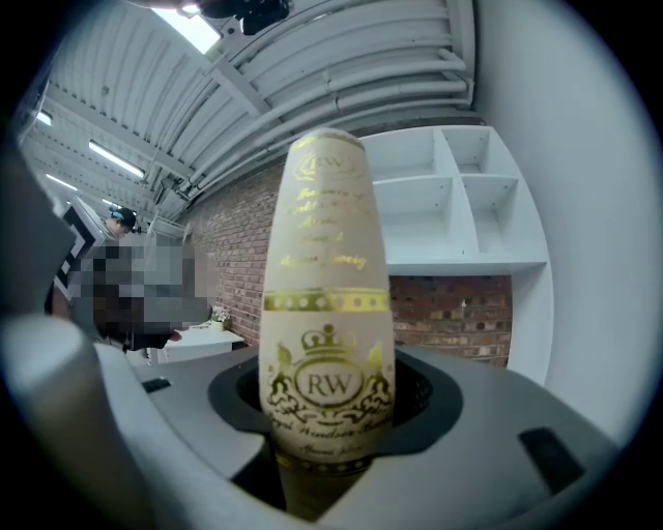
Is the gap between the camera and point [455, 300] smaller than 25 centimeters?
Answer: No
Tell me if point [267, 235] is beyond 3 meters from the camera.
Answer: No
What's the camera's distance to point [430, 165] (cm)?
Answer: 70.4
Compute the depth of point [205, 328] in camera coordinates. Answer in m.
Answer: 1.019
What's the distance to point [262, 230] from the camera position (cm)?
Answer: 125.0
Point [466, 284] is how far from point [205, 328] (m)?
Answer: 1.781
